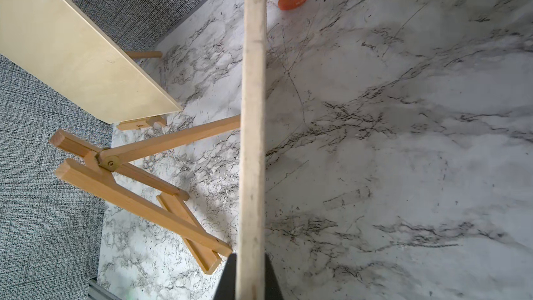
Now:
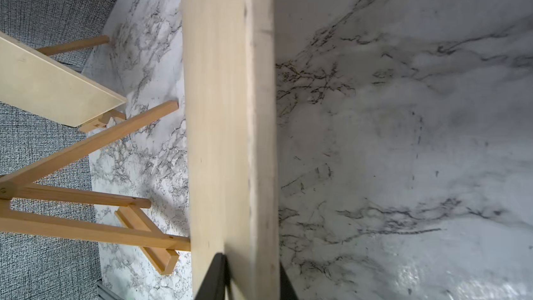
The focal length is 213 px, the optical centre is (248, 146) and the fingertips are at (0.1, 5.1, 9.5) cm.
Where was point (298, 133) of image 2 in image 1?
[345, 160]
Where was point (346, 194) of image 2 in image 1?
[382, 212]
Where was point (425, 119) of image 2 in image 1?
[449, 163]
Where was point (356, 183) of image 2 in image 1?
[391, 204]
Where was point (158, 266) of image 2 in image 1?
[203, 265]
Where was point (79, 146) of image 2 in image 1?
[163, 140]
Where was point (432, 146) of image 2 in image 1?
[453, 182]
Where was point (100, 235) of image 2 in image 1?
[159, 217]
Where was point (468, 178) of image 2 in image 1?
[479, 208]
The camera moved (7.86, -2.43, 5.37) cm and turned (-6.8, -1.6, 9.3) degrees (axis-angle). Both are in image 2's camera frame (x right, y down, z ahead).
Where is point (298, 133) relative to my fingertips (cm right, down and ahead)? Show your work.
Same point in image 1: (345, 160)
Lens distortion: small
With the camera's turn undone = (345, 160) rotated by (6.8, 1.6, -9.3) degrees = (352, 118)
Disparity in x = 352 - 298 = 54 px
Pixels from centre = 352 - 248 = 104 px
Depth = (focal length × move right - pixels from centre × move ahead) / disparity = (213 × 7.86 - 104 × 5.37) / 54 = (1674.18 - 558.48) / 54 = 1115.7 / 54 = 20.7 cm
Right of the camera = (x - centre x) × depth / focal length = (298 - 248) × 20.7 / 213 = 4.9 cm
Down from the camera = (y - centre y) × depth / focal length = (133 - 146) × 20.7 / 213 = -1.3 cm
Offset = (right, down, depth) - fingertips = (4.9, -1.3, 20.7) - (0.1, 5.1, 9.5) = (4.8, -6.4, 11.2) cm
Between the fingers? no
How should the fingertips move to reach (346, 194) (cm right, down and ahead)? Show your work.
Same point in image 1: (382, 212)
Lens distortion: small
With the camera's turn undone = (382, 212) rotated by (6.8, 1.6, -9.3) degrees = (394, 164)
Disparity in x = 394 - 346 = 48 px
Pixels from centre = 394 - 248 = 146 px
Depth = (focal length × move right - pixels from centre × move ahead) / disparity = (213 × 7.86 - 146 × 5.37) / 48 = (1674.18 - 784.02) / 48 = 890.16 / 48 = 18.5 cm
Right of the camera ≈ 8.5 cm
Down from the camera ≈ 3.9 cm
Offset = (right, down, depth) - fingertips = (8.5, 3.9, 18.5) - (0.1, 5.1, 9.5) = (8.4, -1.2, 9.0) cm
Between the fingers? no
